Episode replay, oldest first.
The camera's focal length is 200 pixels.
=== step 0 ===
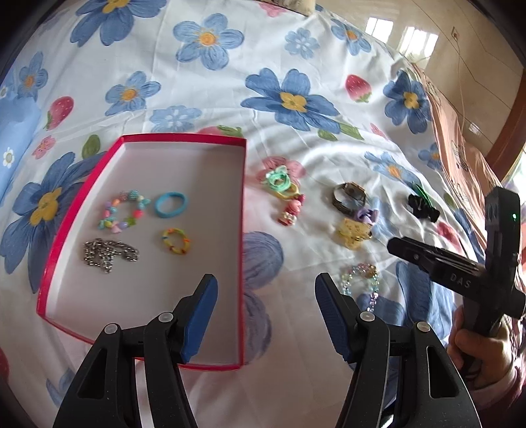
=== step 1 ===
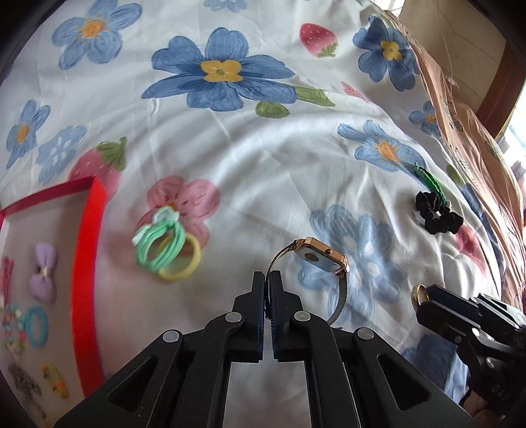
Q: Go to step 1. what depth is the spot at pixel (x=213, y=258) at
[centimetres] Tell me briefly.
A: Depth: 14.5 cm.
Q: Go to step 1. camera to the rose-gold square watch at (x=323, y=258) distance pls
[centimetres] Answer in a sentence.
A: The rose-gold square watch at (x=323, y=258) sits about 12.7 cm away.
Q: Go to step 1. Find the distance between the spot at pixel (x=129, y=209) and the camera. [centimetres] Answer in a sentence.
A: It's 15.5 cm away.
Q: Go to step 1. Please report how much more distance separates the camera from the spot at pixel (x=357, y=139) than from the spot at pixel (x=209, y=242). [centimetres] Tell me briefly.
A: Just about 10.5 cm.
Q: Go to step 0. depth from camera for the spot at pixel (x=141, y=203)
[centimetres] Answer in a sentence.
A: It's about 20.7 cm away.
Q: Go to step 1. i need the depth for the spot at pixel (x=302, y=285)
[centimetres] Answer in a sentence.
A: It's roughly 14.3 cm from the lens.
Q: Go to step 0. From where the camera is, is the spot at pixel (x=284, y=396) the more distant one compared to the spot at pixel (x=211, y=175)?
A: No.
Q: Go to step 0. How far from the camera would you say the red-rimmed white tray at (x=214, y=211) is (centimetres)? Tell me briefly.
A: Maybe 22.7 cm.
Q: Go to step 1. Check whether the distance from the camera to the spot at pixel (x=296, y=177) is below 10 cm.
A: No.
